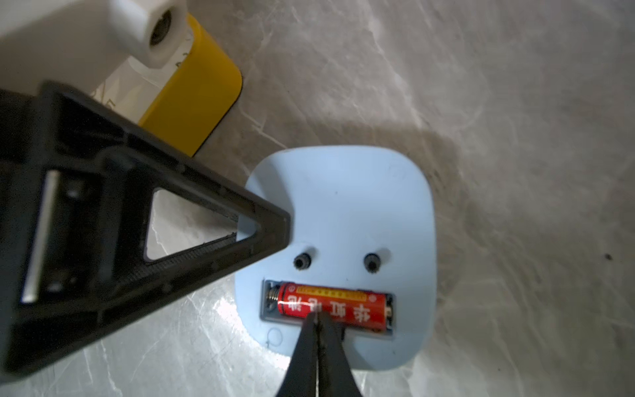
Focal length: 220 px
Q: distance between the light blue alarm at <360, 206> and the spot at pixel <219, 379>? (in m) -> 0.141
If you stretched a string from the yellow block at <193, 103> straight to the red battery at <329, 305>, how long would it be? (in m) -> 0.136
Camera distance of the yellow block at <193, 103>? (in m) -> 0.139
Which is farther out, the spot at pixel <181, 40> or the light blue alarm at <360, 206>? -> spot at pixel <181, 40>
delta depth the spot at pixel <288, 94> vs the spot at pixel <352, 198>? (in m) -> 0.059
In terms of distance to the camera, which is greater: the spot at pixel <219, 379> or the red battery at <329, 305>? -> spot at pixel <219, 379>
